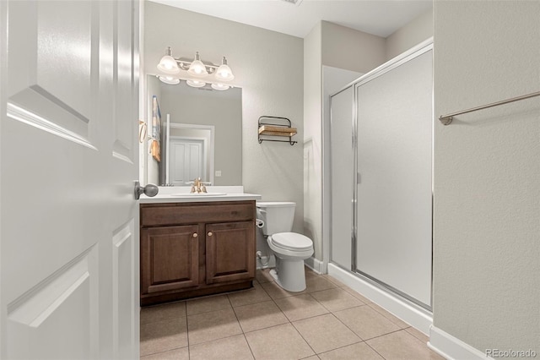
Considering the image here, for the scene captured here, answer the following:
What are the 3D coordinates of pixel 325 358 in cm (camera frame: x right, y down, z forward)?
(29, 95, 133)

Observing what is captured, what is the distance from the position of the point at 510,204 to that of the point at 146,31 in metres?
2.92

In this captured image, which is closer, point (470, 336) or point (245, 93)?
point (470, 336)

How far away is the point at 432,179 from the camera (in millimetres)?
1573

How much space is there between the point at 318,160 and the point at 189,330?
1.86 meters

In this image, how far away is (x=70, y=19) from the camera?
383 millimetres

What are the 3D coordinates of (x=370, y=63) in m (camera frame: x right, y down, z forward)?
(1.15, -1.32, 2.84)

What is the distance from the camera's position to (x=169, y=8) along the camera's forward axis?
2.37 metres

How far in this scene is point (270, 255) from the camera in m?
2.70

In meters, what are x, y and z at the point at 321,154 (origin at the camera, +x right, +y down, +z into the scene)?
(0.54, -0.27, 2.59)

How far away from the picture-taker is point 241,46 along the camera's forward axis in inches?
104

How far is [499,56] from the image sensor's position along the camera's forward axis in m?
1.16

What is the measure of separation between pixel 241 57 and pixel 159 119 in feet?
3.53

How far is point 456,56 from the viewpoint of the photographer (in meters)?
1.33

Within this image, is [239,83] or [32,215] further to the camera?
[239,83]

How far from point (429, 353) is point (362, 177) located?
1.29 meters

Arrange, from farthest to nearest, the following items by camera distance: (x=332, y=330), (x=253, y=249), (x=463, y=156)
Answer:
(x=253, y=249)
(x=332, y=330)
(x=463, y=156)

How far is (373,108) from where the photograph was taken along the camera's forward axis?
6.90ft

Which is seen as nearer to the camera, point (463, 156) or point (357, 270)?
point (463, 156)

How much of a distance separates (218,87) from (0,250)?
256 centimetres

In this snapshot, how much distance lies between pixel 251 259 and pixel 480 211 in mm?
1563

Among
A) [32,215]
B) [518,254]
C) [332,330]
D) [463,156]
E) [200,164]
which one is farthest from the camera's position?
[200,164]

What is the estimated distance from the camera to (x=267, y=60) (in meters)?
2.73
